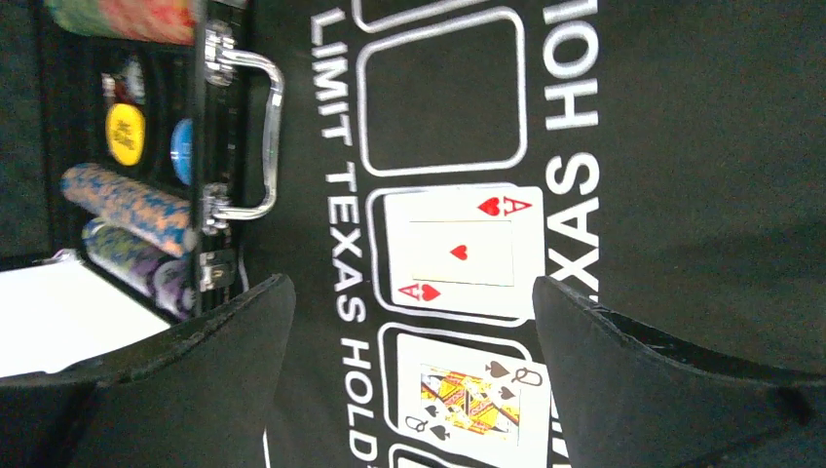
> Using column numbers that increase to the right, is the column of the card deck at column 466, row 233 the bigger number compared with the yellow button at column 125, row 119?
Yes.
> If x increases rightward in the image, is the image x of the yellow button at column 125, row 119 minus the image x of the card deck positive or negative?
Negative.
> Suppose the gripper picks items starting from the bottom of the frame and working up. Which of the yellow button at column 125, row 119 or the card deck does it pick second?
The yellow button.
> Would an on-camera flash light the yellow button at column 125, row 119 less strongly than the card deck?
Yes.
